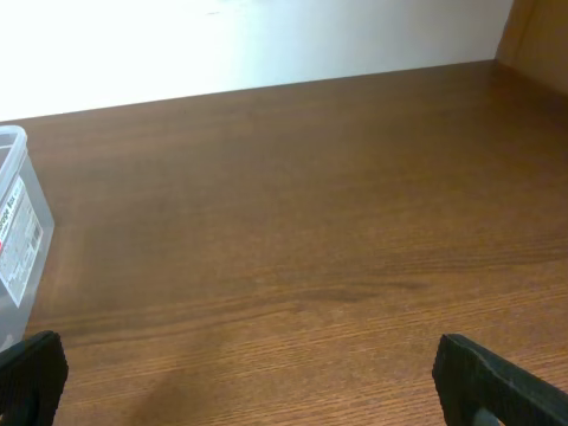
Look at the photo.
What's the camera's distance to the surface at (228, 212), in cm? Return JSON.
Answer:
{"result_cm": 37.2}
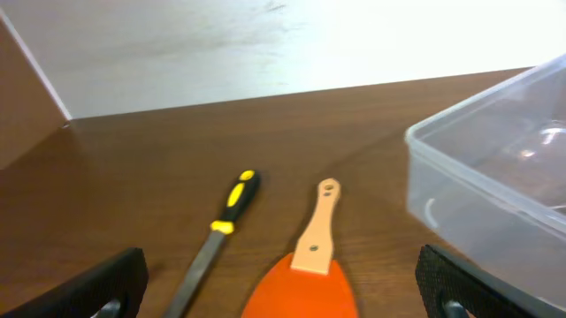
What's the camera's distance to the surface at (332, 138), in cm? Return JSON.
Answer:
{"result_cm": 45.3}
